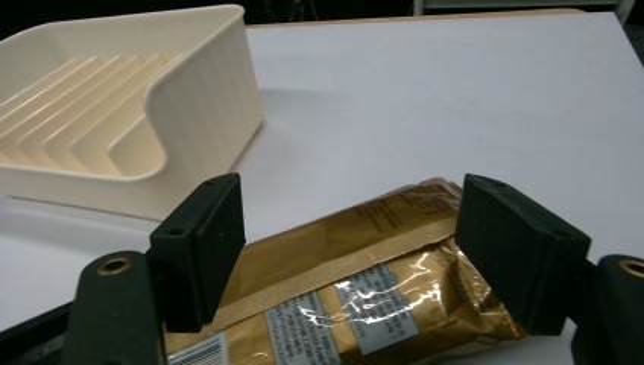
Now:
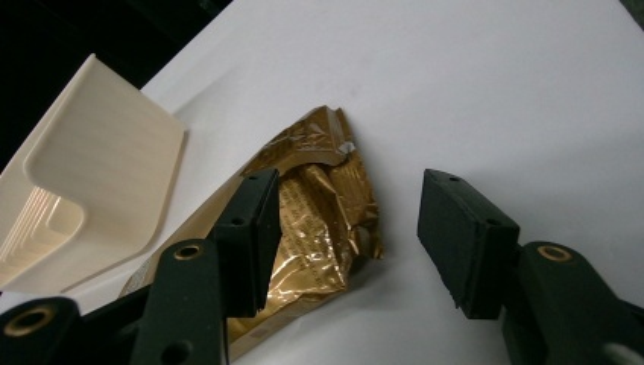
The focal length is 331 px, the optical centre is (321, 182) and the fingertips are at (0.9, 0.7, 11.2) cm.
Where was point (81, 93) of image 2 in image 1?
[219, 41]
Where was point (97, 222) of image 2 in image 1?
[166, 176]
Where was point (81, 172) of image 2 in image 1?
[182, 119]
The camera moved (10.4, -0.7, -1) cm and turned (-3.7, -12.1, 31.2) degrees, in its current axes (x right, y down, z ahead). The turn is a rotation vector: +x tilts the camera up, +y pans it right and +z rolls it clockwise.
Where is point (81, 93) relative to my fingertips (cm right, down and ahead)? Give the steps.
Same point in image 1: (219, 41)
Lens distortion: small
Corrected for the turn = (219, 41) rotated by (3.7, 12.1, -31.2) degrees = (227, 79)
Shift in x = 227 - 81 = 146 px
Pixels from centre = 227 - 321 = -94 px
Depth = (focal length × move right - pixels from centre × move ahead) / shift = (331 × 10.4 - (-94) × (-1)) / 146 = (3442.4 - 94) / 146 = 3348.4 / 146 = 22.9 cm
Right of the camera ≈ -16.8 cm
Down from the camera ≈ -6.2 cm
From the fingertips = (right, down, depth) - fingertips = (-16.8, -6.2, 22.9) - (0.9, 0.7, 11.2) = (-17.7, -6.9, 11.7) cm
If I closed now, would that point be between the fingertips? no
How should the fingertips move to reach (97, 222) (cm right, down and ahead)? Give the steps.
Same point in image 1: (166, 176)
Lens distortion: small
Corrected for the turn = (166, 176) rotated by (3.7, 12.1, -31.2) degrees = (254, 214)
Shift in x = 254 - 97 = 157 px
Pixels from centre = 254 - 321 = -67 px
Depth = (focal length × move right - pixels from centre × move ahead) / shift = (331 × 10.4 - (-67) × (-1)) / 157 = (3442.4 - 67) / 157 = 3375.4 / 157 = 21.5 cm
Right of the camera ≈ -14.7 cm
Down from the camera ≈ 2.7 cm
From the fingertips = (right, down, depth) - fingertips = (-14.7, 2.7, 21.5) - (0.9, 0.7, 11.2) = (-15.6, 2.0, 10.3) cm
If I closed now, would that point be between the fingertips? no
